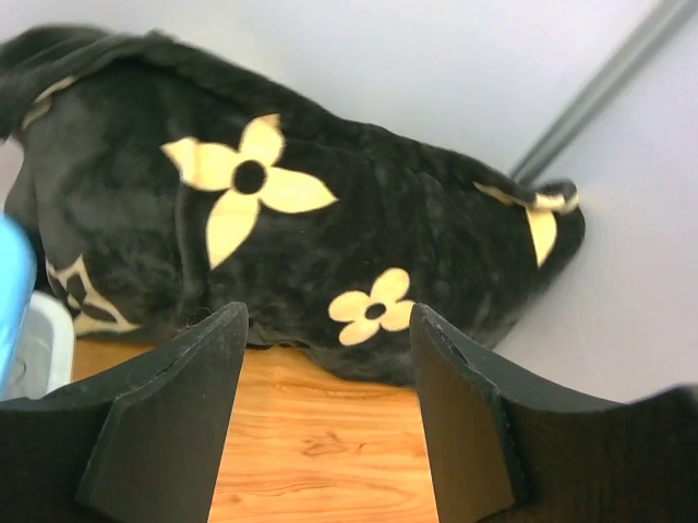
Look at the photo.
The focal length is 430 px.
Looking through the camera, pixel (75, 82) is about 0.348 m away.
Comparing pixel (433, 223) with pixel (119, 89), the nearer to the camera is pixel (119, 89).
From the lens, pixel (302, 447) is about 0.530 m away.
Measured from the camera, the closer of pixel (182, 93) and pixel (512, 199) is pixel (182, 93).
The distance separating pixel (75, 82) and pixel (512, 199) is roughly 0.450 m.
